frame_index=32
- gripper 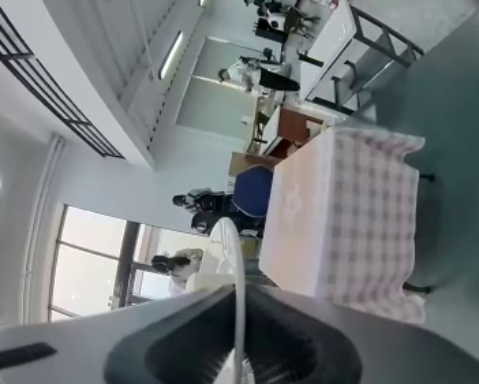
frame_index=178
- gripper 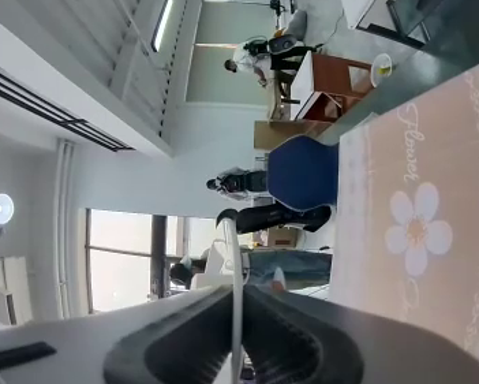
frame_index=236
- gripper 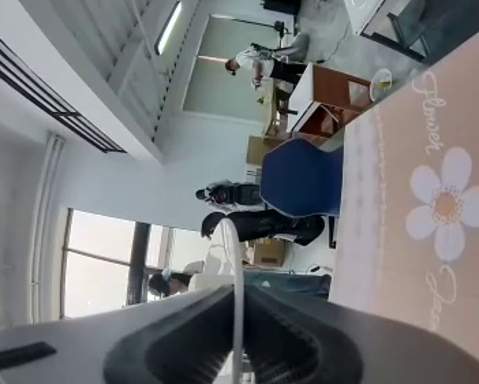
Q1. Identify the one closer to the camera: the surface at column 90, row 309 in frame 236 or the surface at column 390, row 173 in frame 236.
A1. The surface at column 390, row 173 in frame 236

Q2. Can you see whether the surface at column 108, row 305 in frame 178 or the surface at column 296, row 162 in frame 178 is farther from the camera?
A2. The surface at column 108, row 305 in frame 178

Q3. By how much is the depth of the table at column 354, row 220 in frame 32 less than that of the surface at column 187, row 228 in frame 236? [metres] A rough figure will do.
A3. 3.2 m

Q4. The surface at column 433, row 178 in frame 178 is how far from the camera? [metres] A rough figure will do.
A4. ~0.3 m

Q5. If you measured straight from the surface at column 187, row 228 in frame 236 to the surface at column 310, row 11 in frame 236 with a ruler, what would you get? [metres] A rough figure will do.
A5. ~5.4 m

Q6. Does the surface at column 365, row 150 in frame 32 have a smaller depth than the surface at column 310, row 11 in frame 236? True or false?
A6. True

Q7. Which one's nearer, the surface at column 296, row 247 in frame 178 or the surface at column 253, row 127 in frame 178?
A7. The surface at column 296, row 247 in frame 178

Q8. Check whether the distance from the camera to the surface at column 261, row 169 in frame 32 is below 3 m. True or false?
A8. True

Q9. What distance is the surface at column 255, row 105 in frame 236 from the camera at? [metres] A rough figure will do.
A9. ~4.2 m

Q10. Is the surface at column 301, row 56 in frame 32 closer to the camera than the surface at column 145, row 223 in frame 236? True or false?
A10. True

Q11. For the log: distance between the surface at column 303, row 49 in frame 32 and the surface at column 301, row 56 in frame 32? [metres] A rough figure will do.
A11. ~3.6 m

